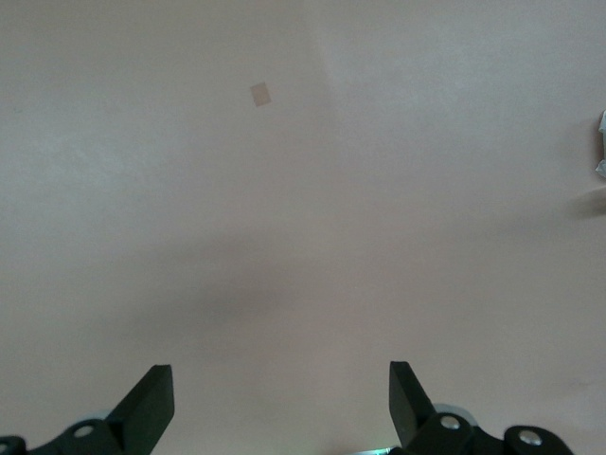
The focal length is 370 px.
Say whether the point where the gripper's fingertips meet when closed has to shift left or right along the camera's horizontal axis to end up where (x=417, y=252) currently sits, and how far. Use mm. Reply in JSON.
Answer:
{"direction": "right", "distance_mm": 184}

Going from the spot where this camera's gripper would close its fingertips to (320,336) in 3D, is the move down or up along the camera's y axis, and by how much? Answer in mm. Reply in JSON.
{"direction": "down", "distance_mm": 111}

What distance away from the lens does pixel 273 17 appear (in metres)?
0.51

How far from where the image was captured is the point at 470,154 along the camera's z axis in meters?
0.54

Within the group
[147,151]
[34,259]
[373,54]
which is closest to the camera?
[373,54]

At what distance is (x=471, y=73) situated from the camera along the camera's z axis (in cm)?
51.6

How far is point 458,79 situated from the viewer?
0.52 metres

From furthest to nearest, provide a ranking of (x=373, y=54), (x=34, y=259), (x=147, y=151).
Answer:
(x=34, y=259), (x=147, y=151), (x=373, y=54)

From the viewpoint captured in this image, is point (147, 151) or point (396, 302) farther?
point (396, 302)

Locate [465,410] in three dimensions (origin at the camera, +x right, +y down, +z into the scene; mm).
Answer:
(275, 309, 627)

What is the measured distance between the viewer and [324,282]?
0.59 meters

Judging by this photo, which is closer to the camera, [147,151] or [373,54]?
[373,54]

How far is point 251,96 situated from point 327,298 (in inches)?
12.94

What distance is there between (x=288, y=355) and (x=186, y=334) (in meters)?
0.17

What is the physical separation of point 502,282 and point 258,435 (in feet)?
1.61

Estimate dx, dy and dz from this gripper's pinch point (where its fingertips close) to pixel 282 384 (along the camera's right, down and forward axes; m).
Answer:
(-0.030, 0.199, 0.461)

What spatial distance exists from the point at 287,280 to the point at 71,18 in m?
0.49

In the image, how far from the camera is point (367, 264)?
57.8 cm

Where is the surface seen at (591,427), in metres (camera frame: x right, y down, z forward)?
(0.493, 0.339, 0.631)

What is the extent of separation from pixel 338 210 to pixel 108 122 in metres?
0.37

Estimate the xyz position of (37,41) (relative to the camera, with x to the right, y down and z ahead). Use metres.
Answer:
(-0.381, -0.270, 0.517)

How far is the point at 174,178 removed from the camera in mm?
555

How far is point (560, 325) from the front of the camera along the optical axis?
23.36 inches

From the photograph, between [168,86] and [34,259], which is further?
[34,259]

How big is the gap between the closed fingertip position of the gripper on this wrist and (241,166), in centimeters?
42.6

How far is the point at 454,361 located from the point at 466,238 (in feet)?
0.69

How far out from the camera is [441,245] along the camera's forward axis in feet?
1.87
